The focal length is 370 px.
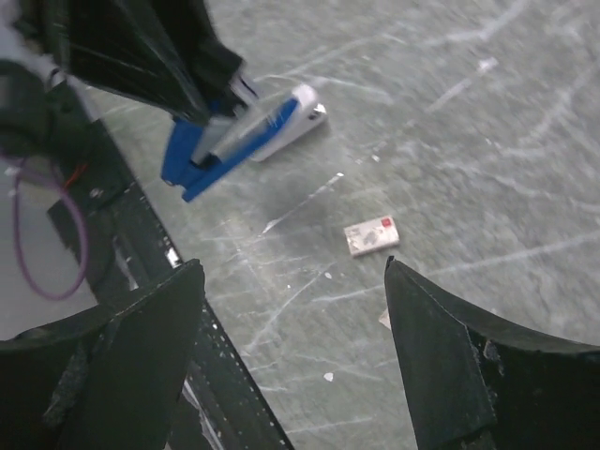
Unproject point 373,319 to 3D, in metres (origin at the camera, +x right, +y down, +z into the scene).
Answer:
(0.070, 0.102, 0.389)

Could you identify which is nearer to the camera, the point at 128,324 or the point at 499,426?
the point at 499,426

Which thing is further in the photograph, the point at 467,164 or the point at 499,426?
the point at 467,164

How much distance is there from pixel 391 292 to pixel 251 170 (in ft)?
1.102

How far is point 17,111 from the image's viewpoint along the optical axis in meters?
0.376

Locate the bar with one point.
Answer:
[295,116]

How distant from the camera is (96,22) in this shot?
18.5 centimetres

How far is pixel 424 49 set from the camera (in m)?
0.429

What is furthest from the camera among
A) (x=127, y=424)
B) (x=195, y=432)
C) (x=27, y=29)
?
(x=195, y=432)

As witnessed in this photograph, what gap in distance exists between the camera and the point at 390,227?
0.385 m

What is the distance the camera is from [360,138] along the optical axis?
0.426 metres

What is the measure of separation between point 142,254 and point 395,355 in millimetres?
319

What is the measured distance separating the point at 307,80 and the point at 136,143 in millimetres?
241

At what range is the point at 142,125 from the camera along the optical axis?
491 mm

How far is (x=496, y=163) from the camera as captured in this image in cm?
39.2

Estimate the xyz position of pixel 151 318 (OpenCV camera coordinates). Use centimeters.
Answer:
(-4.2, 2.6, 9.9)

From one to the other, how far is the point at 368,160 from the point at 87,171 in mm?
369

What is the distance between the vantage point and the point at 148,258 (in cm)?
45.1

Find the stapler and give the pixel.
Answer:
(226, 144)
